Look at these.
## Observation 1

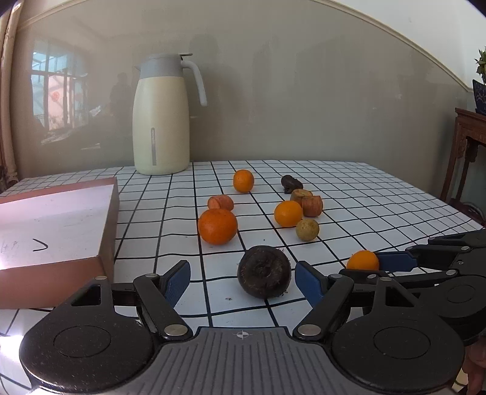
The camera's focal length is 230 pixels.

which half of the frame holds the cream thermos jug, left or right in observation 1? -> left
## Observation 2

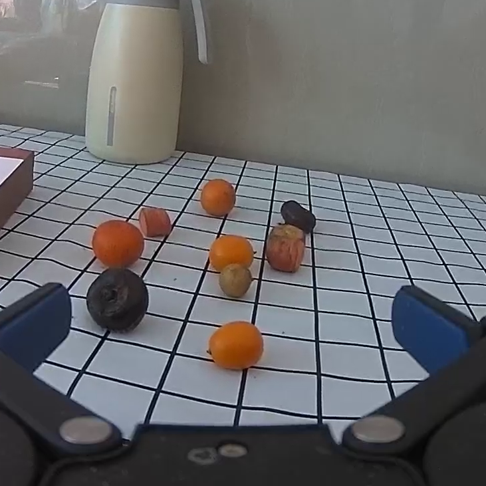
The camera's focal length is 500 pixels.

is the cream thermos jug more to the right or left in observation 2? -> left
